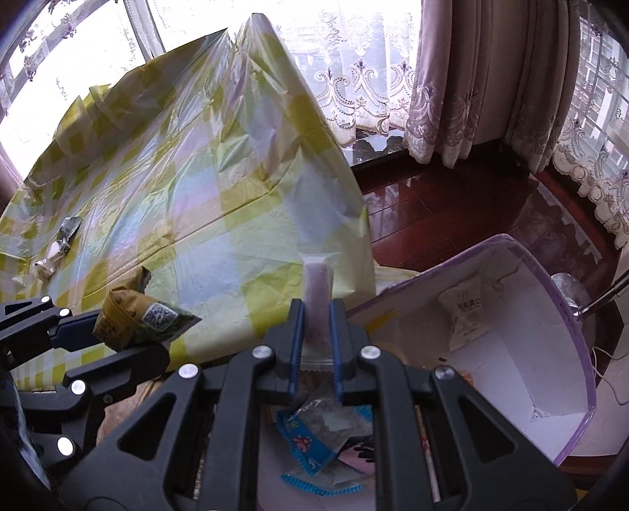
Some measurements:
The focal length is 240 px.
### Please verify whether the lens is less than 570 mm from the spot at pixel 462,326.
yep

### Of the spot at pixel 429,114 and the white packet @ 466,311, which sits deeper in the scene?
the spot at pixel 429,114

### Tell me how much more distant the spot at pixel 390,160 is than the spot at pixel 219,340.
938 mm

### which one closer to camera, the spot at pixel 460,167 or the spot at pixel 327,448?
the spot at pixel 327,448

